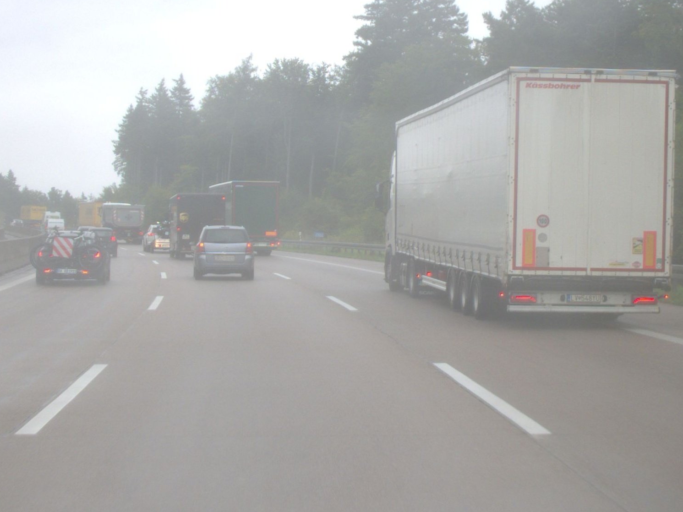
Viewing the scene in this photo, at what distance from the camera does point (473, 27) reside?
74.6ft

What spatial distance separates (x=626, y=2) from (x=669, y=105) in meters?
1.60

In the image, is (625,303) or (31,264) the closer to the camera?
(625,303)

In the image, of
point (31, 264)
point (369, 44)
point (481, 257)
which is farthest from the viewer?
point (31, 264)

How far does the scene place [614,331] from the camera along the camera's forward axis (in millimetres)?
23071

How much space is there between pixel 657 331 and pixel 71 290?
1927 centimetres

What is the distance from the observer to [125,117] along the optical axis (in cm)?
3878

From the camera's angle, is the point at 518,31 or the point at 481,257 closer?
the point at 518,31

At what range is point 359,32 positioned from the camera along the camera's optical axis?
904 inches

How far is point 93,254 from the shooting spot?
38799mm

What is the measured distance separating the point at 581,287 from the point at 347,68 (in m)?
4.68

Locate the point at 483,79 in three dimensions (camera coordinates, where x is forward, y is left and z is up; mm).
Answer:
(22863, -2072, 2551)

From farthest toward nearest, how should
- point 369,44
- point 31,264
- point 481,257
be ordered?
point 31,264 → point 481,257 → point 369,44

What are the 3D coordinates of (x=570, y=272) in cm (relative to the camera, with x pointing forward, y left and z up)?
(2287, -334, -24)

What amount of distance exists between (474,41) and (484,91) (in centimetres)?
74

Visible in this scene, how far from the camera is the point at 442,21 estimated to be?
75.1 feet

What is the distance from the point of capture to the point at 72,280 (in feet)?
127

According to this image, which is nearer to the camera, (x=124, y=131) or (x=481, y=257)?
(x=481, y=257)

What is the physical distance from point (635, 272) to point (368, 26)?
17.3ft

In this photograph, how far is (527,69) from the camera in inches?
897

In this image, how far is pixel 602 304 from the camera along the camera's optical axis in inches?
916

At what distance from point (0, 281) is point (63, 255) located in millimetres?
1656

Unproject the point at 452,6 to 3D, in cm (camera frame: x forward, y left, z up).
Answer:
(2277, -161, 360)
